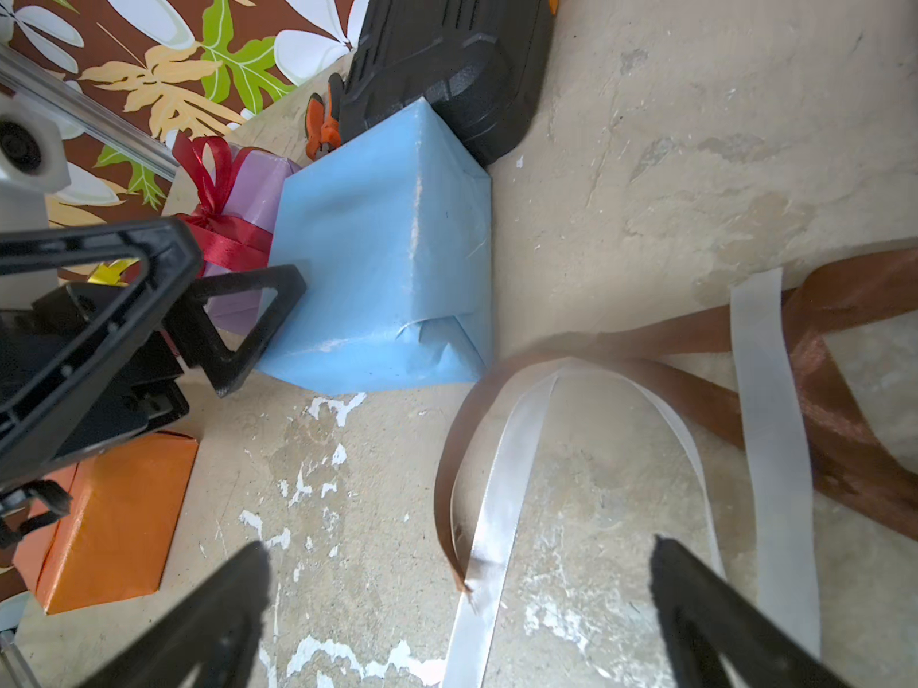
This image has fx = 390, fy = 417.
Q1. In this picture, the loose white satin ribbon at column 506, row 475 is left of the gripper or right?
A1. Right!

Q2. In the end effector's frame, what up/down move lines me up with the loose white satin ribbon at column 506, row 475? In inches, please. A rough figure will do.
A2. Move 3 inches down.

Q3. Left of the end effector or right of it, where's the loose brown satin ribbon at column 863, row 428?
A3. Right, as far as I can tell.

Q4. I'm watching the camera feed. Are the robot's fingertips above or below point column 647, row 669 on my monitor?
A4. In the picture, the robot's fingertips are above point column 647, row 669.

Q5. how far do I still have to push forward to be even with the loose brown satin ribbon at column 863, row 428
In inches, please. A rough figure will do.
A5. Roughly 2 inches.

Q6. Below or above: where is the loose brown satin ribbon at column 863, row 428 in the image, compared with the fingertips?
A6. In the image, the loose brown satin ribbon at column 863, row 428 is above the fingertips.

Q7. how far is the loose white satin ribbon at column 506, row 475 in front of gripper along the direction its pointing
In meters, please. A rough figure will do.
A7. Around 0.10 meters forward.

